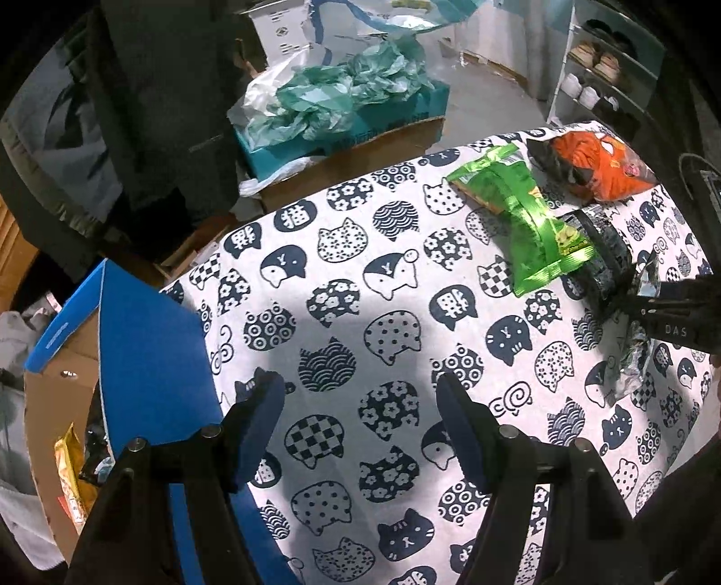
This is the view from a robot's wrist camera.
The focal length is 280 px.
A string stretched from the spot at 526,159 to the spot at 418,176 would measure fourteen centimetres.
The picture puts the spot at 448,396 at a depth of ten centimetres.
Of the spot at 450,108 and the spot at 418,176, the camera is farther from the spot at 450,108.
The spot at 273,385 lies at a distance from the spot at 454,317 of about fourteen centimetres.
